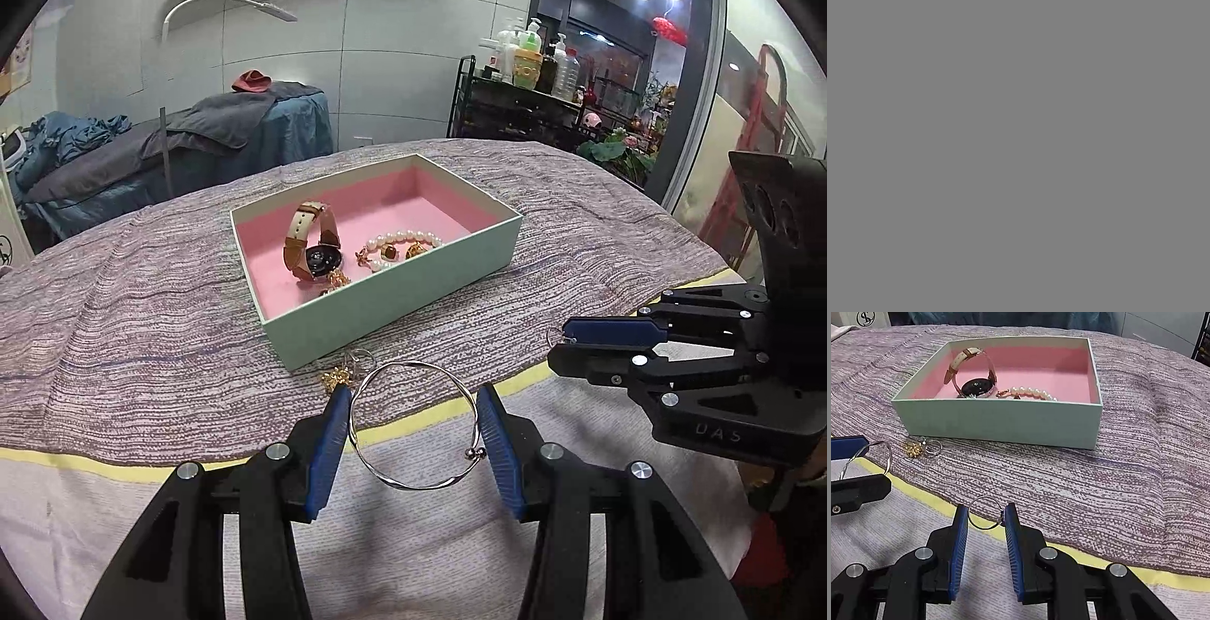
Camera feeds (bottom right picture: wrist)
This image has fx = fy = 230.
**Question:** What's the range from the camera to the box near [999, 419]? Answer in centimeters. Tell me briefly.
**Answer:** Roughly 19.3 cm.

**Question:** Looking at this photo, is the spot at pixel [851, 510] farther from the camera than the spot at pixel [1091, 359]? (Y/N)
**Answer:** N

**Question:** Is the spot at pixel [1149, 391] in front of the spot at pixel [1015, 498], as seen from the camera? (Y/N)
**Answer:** N

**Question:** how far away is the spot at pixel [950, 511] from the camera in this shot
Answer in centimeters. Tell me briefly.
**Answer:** Maybe 17.2 cm.

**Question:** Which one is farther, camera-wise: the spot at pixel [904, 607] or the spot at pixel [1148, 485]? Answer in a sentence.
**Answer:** The farther one is the spot at pixel [1148, 485].

